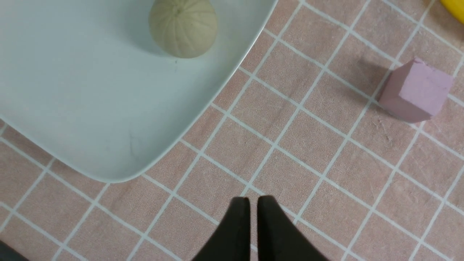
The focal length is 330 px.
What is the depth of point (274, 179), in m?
0.279
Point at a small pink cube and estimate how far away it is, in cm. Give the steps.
Location: (415, 90)
Edge pixels: (388, 77), (442, 106)
Size in pixels = √((442 - 388)² + (106 - 77)²) = 61 px
True size ≈ 4.9 cm
Distance from the camera = focal length × true size / size in pixels = 330 × 4.9 / 61 = 26.5 cm
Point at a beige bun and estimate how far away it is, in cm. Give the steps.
Location: (183, 27)
Edge pixels: (149, 29), (217, 29)
Size in pixels = 217 - 149 = 68 px
True size ≈ 5.1 cm
Distance from the camera = focal length × true size / size in pixels = 330 × 5.1 / 68 = 24.7 cm
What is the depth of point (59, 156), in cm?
25.7
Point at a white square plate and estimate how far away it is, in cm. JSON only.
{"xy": [90, 120], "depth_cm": 27.4}
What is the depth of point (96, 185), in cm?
27.6
